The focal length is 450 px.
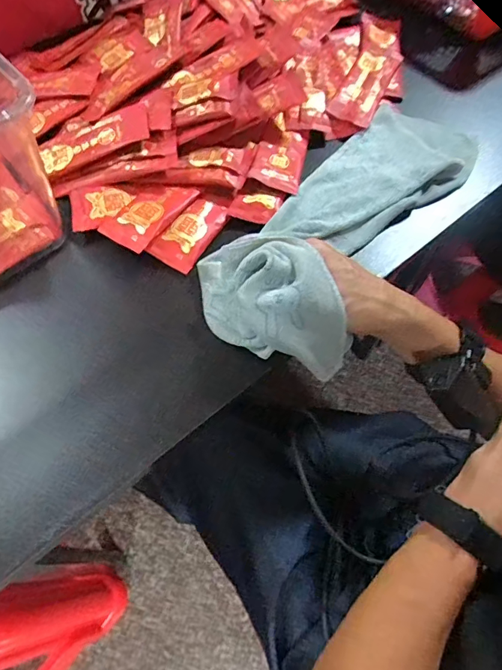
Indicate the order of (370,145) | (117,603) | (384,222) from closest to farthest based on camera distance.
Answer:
(384,222)
(370,145)
(117,603)

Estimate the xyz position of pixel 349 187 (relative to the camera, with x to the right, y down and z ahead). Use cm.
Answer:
(9.5, -14.1, 42.9)

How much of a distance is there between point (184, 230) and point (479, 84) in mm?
428

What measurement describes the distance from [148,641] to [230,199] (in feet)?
2.877

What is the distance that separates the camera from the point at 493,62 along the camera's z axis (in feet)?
1.826

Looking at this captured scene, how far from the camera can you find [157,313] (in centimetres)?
37.9

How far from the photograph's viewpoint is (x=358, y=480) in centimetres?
46.7

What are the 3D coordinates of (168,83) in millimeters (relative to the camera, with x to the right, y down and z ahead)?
(-81, -247, 440)

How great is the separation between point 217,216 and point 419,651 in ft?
1.177

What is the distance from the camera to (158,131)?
0.413 meters

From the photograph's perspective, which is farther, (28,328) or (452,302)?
(452,302)

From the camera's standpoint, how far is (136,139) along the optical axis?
411mm

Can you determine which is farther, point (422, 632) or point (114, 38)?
point (114, 38)

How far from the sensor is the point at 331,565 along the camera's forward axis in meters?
0.398

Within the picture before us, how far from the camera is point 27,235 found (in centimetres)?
38.8

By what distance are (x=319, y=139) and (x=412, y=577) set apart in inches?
15.85

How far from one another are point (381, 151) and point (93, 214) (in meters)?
0.290

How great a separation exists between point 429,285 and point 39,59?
0.904 metres

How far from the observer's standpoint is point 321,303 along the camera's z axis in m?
0.318

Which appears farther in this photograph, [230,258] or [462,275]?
[462,275]

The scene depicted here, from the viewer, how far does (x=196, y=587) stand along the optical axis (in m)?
0.915

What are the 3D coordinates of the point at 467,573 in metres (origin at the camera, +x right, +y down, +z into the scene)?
(0.138, 0.152, 0.284)

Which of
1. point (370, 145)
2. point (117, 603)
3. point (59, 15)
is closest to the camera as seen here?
point (370, 145)
